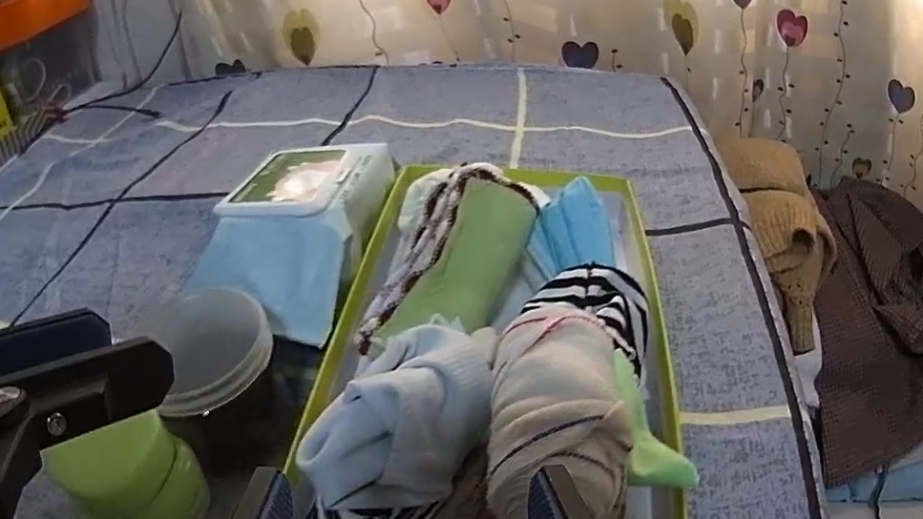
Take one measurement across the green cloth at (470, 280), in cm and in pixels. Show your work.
Actual span ≈ 3.7 cm
Opposite edges: (437, 260), (501, 299)
Apparent span = √((501 - 437)² + (299 - 260)²) = 75 px
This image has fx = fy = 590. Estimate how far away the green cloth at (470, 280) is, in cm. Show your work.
Distance from the camera = focal length × actual span / apparent span = 590 × 3.7 / 75 = 29.1 cm
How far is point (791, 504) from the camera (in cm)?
20.8
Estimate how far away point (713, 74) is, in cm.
60.5
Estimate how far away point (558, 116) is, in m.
0.519
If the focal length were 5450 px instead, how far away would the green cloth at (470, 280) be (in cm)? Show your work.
Distance from the camera = focal length × actual span / apparent span = 5450 × 3.7 / 75 = 268.9 cm
